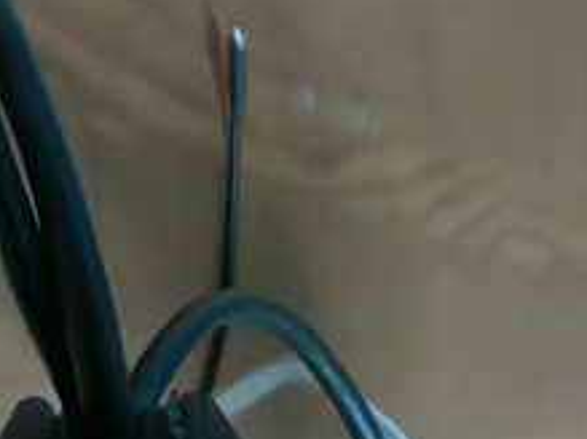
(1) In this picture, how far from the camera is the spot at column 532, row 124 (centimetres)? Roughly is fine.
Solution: 69 centimetres.
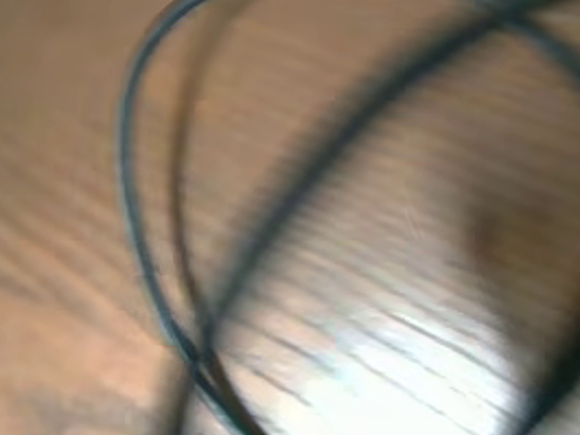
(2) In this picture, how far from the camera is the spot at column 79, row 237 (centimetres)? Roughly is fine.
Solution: 23 centimetres.
